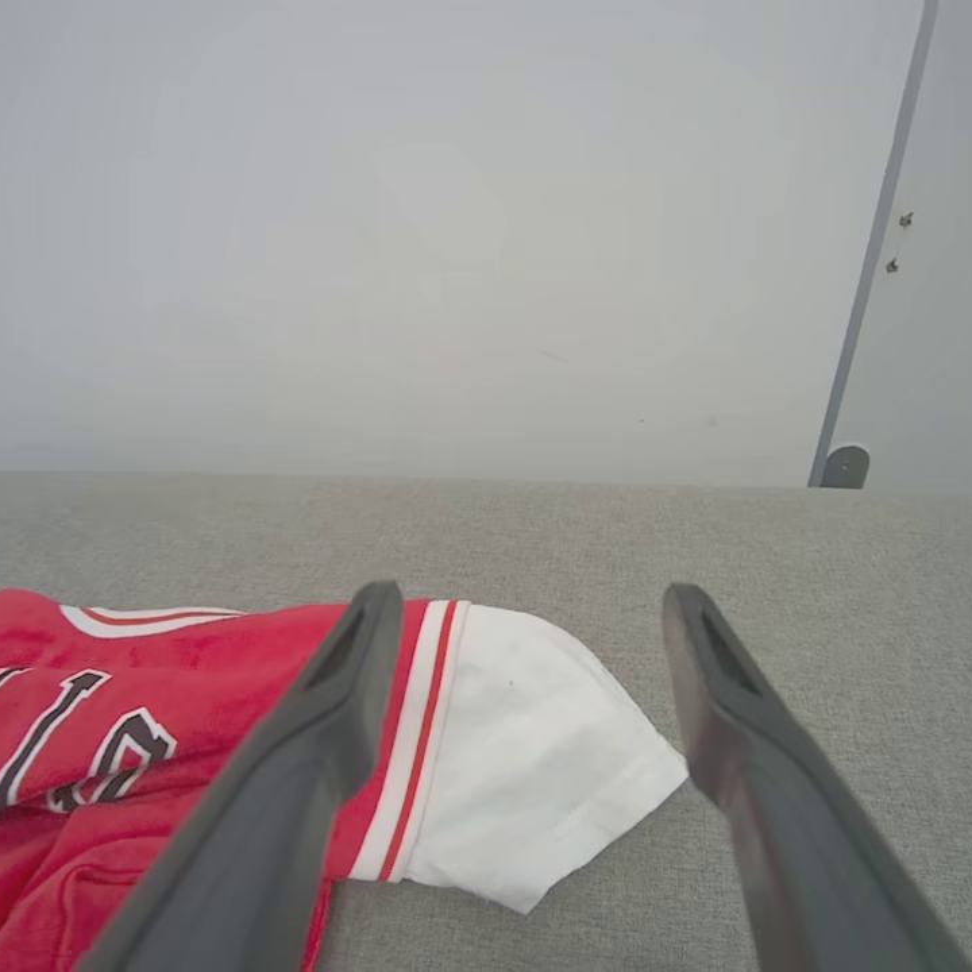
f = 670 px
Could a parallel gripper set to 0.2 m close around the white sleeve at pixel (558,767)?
yes
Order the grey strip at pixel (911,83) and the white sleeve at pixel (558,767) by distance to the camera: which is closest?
the white sleeve
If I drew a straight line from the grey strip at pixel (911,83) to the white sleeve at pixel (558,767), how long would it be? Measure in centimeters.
51.4 cm
